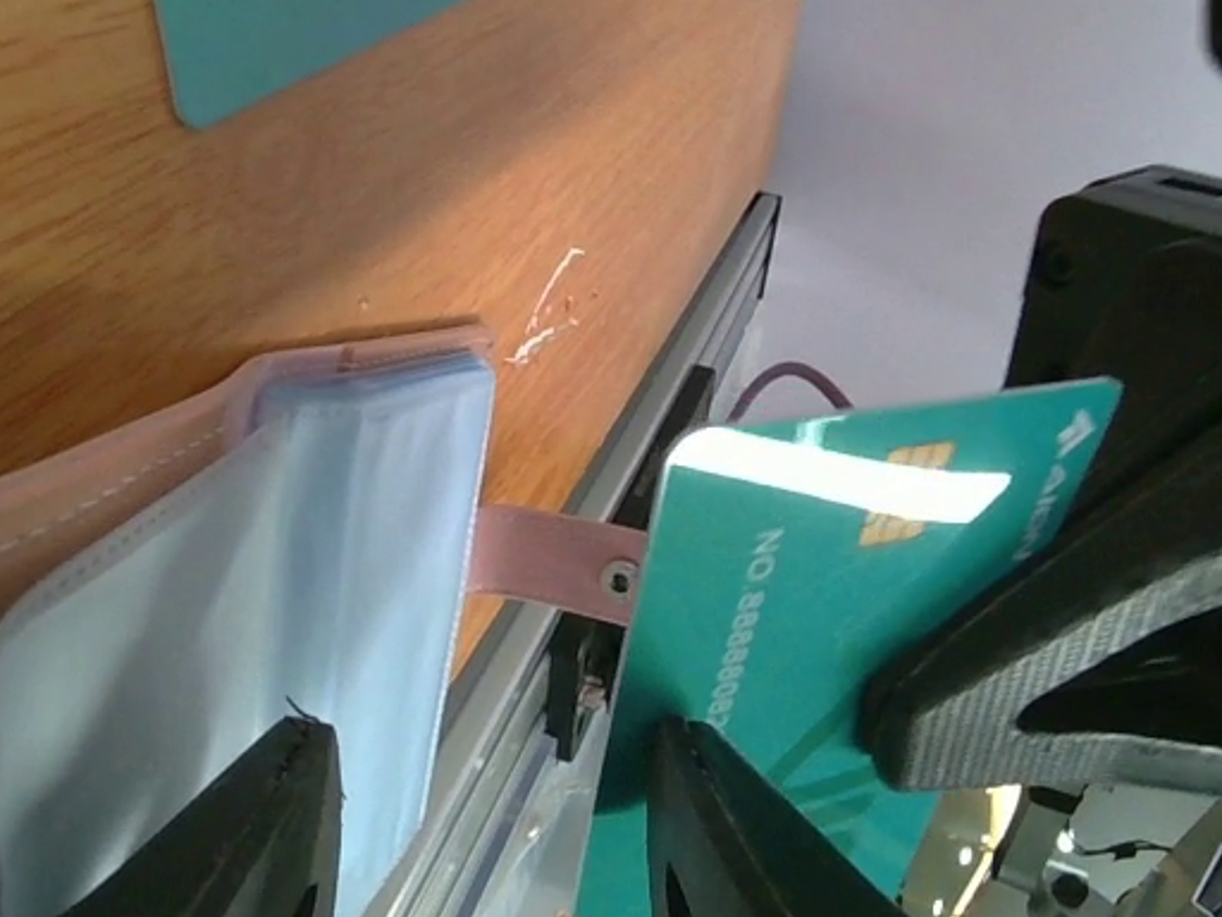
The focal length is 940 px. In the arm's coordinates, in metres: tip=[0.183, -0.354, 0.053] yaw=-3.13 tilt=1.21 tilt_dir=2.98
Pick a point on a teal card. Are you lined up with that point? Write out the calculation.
Teal card: at (817, 543)
Where the gripper would land, going straight down: (495, 770)
Offset right in the picture: about 0.017 m
Offset up in the picture: about 0.025 m
Picture right, in the arm's axes = (cos(yaw), sin(yaw)) = (cos(-3.13), sin(-3.13)) = (-1.000, -0.012)
Picture up, in the arm's axes = (-sin(yaw), cos(yaw)) = (0.012, -1.000)
Move = offset right * picture right + offset up * picture up = 0.017 * (-1.000, -0.012) + 0.025 * (0.012, -1.000) = (-0.017, -0.025) m
Target = tip + move = (0.183, -0.354) + (-0.017, -0.025) = (0.166, -0.379) m
Length of the move = sqrt((-0.017)^2 + (-0.025)^2) = 0.030 m
Lined up (within 0.02 m)? 0.030 >= 0.02, so no
